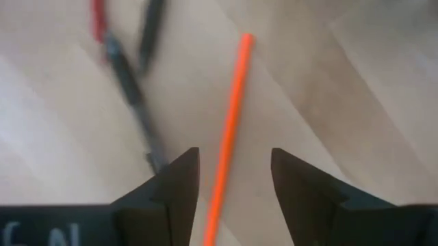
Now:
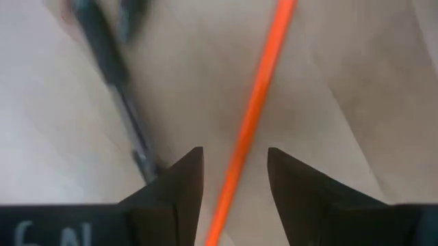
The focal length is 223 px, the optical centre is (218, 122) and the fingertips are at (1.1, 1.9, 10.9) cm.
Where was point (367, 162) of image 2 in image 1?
[330, 154]
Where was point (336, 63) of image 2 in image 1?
[290, 80]
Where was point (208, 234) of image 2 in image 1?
[205, 225]
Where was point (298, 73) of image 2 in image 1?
[263, 89]
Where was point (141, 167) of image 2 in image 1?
[152, 166]
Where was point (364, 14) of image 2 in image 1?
[303, 47]
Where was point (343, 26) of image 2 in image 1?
[290, 56]
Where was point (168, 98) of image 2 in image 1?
[172, 113]
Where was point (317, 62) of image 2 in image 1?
[277, 81]
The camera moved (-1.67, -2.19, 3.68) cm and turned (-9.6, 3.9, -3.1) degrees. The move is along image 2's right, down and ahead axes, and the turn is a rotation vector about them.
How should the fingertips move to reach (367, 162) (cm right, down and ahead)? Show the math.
In image 1: (330, 154)
Lens distortion: small
With the camera's turn undone = (330, 154) rotated by (9.6, -3.9, 3.1) degrees = (310, 121)
Disparity in x = 310 - 367 = -57 px
Pixels from centre = 310 - 218 = 92 px
Depth = (focal length × move right - pixels from centre × move ahead) / disparity = (223 × (-1.67) - 92 × 3.68) / (-57) = (-372.41 - 338.56) / (-57) = -710.97 / (-57) = 12.5 cm
Right of the camera ≈ 8.5 cm
Down from the camera ≈ 2.3 cm
Offset = (right, down, depth) - fingertips = (8.5, 2.3, 12.5) - (1.1, 1.9, 10.9) = (7.4, 0.4, 1.6) cm
Would closing now pinch that exact spot? no
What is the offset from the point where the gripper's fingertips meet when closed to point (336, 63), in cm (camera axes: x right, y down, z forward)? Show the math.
In image 1: (290, 80)
Lens distortion: small
With the camera's turn undone = (290, 80) rotated by (9.6, -3.9, 3.1) degrees = (280, 45)
Disparity in x = 280 - 336 = -56 px
Pixels from centre = 280 - 218 = 62 px
Depth = (focal length × move right - pixels from centre × move ahead) / disparity = (223 × (-1.67) - 62 × 3.68) / (-56) = (-372.41 - 228.16) / (-56) = -600.57 / (-56) = 10.7 cm
Right of the camera = (x - centre x) × depth / focal length = (336 - 218) × 10.7 / 223 = 5.7 cm
Down from the camera = (y - centre y) × depth / focal length = (63 - 122) × 10.7 / 223 = -2.8 cm
Offset = (right, down, depth) - fingertips = (5.7, -2.8, 10.7) - (1.1, 1.9, 10.9) = (4.6, -4.7, -0.2) cm
Would closing now pinch that exact spot? no
